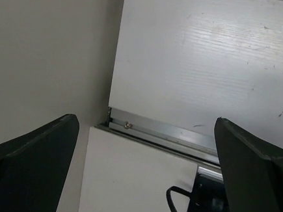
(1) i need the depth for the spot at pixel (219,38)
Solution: 339mm
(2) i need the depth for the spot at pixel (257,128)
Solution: 335mm
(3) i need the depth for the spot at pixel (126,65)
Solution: 409mm
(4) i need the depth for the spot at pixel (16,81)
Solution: 301mm
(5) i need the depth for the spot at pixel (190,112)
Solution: 373mm
